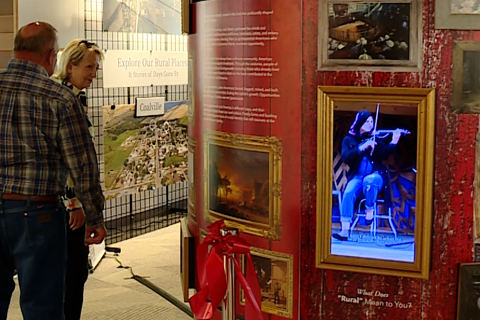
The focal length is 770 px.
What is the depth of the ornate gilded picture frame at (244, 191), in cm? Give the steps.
Opposite edges: (245, 134), (245, 233)
Actual size ~ 35.3 cm
Size in the image = 233 - 134 = 99 px
Distance = focal length * actual size / size in the image = 770 * 35.3 / 99 = 274.6 cm
